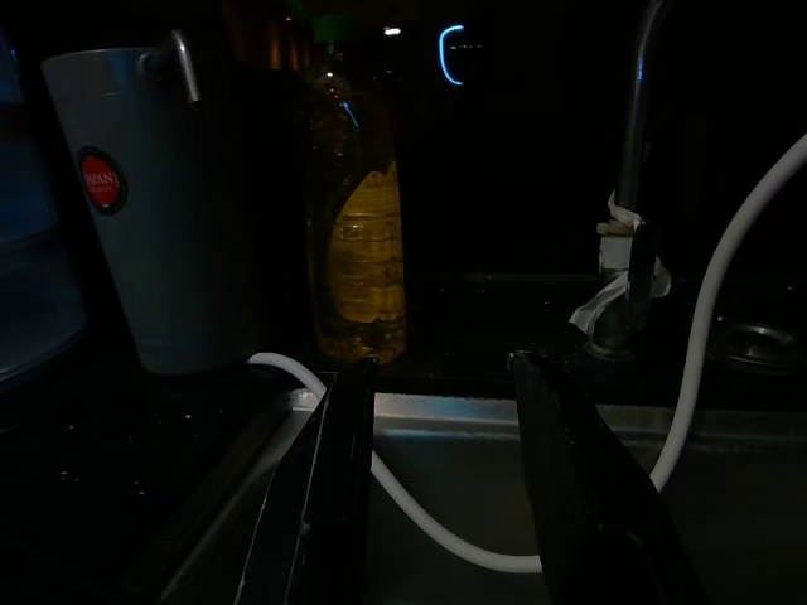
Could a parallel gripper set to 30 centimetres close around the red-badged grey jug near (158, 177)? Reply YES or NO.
YES
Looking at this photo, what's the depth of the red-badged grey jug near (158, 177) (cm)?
36.5 centimetres
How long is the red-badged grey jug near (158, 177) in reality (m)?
0.242 metres
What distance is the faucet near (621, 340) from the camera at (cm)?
40.4 centimetres
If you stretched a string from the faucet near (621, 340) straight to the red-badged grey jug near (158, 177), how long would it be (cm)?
37.0 centimetres
